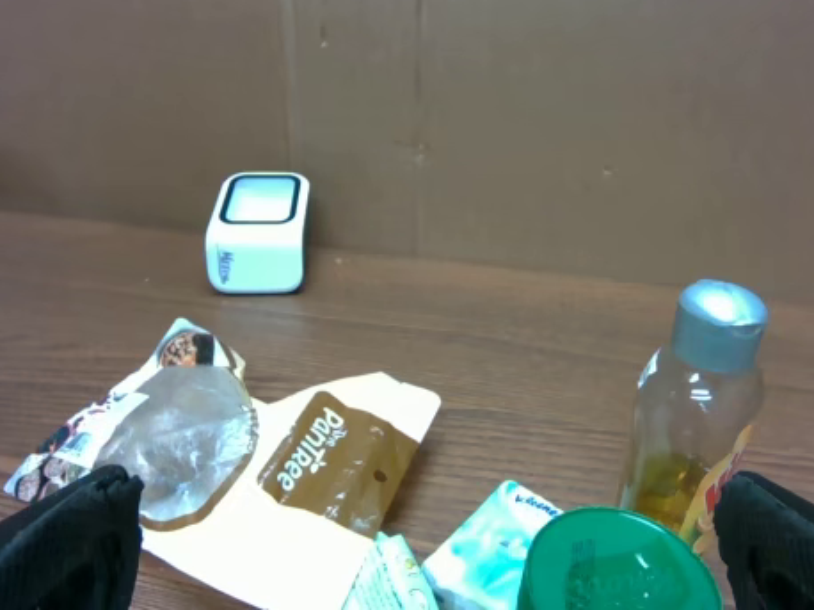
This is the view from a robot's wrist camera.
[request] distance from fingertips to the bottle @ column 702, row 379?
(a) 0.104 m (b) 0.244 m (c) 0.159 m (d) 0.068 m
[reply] (c) 0.159 m
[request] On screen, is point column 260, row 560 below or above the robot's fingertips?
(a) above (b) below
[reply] (b) below
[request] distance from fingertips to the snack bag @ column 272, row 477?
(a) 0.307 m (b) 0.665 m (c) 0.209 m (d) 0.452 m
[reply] (c) 0.209 m
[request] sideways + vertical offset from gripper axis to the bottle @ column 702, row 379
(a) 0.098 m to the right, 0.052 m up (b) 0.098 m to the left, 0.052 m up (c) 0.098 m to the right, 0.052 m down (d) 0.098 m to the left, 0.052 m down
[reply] (c) 0.098 m to the right, 0.052 m down
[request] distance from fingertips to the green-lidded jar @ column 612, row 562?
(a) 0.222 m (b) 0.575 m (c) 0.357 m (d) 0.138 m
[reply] (d) 0.138 m
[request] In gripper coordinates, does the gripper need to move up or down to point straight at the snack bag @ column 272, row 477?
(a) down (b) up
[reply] (a) down
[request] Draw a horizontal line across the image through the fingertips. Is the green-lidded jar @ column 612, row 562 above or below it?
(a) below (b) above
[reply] (a) below
